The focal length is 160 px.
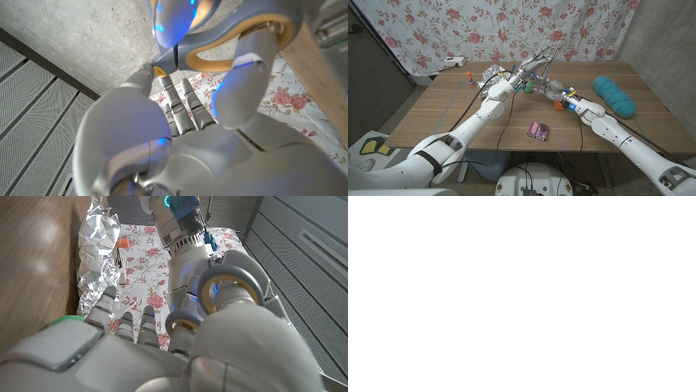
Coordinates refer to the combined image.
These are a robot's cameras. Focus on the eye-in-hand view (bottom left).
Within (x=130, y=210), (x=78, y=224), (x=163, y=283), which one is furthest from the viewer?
(x=130, y=210)

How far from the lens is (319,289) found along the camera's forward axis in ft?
4.485

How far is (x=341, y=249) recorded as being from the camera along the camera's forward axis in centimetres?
123.5

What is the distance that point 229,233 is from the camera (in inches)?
48.81

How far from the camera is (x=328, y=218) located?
1.329 metres

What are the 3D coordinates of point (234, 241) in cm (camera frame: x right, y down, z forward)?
(42.0, -33.5, 118.8)

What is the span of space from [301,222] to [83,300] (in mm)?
1897

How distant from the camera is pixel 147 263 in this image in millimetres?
983

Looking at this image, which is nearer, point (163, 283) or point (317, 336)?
point (163, 283)

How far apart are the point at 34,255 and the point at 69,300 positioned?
0.113 meters

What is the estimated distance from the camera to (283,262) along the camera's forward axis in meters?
1.726

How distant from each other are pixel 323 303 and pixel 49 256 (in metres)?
1.751

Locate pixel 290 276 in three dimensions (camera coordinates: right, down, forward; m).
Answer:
(1.121, -0.153, 1.629)

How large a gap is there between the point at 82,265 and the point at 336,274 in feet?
5.452

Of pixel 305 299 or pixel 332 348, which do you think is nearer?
pixel 332 348

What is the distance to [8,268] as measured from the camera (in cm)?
19.1

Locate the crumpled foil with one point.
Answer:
[96, 250]

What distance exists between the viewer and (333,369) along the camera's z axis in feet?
4.061
